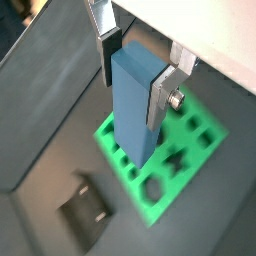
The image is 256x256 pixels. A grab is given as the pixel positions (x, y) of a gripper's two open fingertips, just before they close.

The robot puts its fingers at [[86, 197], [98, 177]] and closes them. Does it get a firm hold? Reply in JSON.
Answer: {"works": true}

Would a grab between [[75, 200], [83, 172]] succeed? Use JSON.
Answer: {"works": false, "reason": "off_balance"}

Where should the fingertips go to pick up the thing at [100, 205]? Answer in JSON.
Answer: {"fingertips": [[93, 208], [100, 179]]}

